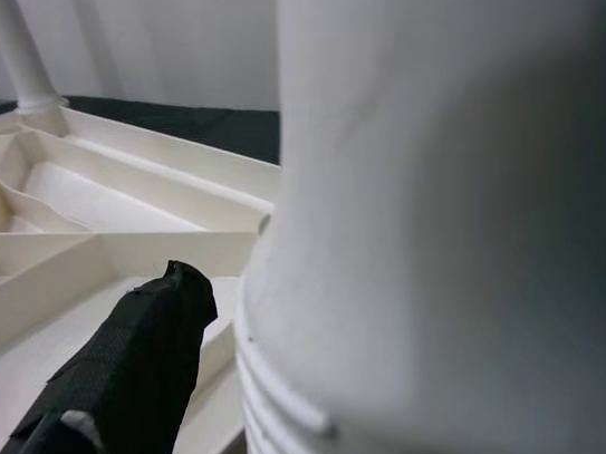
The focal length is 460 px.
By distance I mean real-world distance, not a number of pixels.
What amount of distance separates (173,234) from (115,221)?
0.285 feet

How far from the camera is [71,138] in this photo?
484mm

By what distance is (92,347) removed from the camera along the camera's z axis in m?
0.07

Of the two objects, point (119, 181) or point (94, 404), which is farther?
point (119, 181)

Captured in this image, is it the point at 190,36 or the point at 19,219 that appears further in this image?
the point at 190,36

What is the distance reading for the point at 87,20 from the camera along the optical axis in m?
0.58

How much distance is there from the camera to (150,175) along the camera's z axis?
365mm

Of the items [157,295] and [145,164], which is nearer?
[157,295]

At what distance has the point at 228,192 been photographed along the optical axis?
1.082 ft

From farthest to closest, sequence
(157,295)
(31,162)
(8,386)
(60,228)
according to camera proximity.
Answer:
1. (31,162)
2. (60,228)
3. (8,386)
4. (157,295)

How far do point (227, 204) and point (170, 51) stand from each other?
34.7cm

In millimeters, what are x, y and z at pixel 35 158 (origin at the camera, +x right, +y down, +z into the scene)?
(-259, -66, 454)

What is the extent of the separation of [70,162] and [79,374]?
42.2 cm

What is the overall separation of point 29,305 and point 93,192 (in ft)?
0.49

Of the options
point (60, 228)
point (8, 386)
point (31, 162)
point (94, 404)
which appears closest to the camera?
point (94, 404)

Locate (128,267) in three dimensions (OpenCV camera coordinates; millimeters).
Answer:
(-106, 25, 284)

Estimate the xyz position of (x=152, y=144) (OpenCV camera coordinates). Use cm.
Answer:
(-12.9, -7.1, 39.7)

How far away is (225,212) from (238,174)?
3.4 centimetres

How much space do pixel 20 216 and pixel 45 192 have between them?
4.4 centimetres

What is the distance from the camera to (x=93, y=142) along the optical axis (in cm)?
46.2

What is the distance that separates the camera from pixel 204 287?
0.10 m

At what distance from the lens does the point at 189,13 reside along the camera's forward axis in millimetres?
540

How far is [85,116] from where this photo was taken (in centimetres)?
47.2
